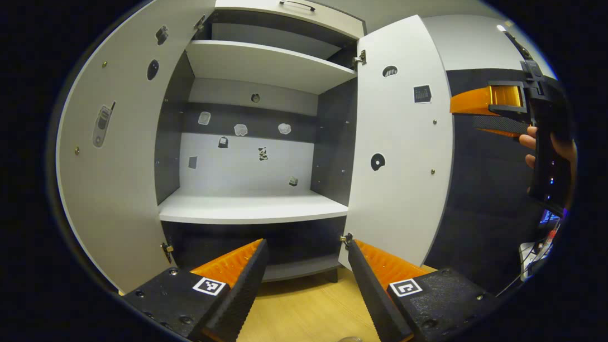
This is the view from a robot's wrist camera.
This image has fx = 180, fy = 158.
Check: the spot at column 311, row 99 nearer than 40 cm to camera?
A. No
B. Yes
A.
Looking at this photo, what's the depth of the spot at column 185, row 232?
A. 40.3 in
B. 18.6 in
B.
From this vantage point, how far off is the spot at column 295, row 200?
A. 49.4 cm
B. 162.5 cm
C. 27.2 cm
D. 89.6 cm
A.
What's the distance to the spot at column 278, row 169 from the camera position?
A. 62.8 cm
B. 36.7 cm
A.
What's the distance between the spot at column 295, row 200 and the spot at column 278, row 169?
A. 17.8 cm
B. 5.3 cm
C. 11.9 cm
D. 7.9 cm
A.
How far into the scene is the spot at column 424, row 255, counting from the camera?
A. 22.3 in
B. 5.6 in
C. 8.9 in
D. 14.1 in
C.
